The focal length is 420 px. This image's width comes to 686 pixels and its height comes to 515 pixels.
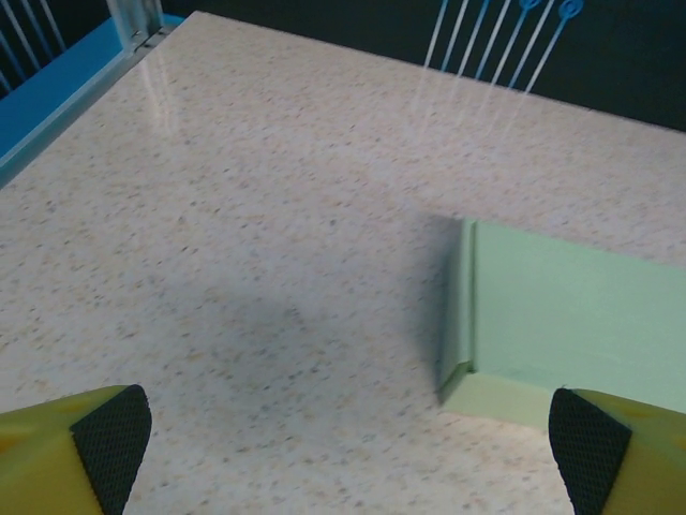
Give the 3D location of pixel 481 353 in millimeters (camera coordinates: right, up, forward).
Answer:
(69, -48, 206)

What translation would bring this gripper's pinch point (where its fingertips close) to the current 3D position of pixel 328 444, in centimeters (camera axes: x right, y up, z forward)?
(-0.9, -6.1, 11.8)

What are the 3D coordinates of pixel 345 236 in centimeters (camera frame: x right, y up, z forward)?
(0.2, 1.4, 29.3)

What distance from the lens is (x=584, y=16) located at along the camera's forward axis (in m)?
0.378

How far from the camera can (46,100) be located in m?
0.362

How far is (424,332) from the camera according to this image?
0.256m

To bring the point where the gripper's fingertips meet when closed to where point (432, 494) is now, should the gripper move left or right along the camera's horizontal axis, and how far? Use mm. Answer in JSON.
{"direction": "right", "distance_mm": 43}

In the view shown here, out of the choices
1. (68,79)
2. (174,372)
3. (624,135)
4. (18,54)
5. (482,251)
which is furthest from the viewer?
(624,135)

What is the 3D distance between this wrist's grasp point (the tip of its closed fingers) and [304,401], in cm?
13.8

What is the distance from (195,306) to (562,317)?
0.208 meters

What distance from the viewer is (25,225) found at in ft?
0.870

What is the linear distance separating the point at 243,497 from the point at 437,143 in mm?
305

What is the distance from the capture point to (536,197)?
34.3 centimetres

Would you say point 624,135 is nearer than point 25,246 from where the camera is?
No

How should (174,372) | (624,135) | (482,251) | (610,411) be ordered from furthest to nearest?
(624,135)
(482,251)
(174,372)
(610,411)

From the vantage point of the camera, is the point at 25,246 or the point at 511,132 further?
the point at 511,132

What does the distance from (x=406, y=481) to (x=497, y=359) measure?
0.246 feet

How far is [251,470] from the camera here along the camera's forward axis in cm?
20.0

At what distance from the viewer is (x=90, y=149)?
31.2 cm

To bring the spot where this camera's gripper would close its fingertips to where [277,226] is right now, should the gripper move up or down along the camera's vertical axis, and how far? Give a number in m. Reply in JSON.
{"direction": "up", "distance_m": 0.055}

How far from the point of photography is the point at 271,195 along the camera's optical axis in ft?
1.008

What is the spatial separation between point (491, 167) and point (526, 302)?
0.549ft

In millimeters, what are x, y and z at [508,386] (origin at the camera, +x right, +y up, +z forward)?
(80, -63, 202)

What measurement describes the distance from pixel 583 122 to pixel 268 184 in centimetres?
33.0

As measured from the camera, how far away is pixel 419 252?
0.293m

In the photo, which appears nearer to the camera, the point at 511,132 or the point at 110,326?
the point at 110,326

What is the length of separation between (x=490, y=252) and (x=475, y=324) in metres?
0.052
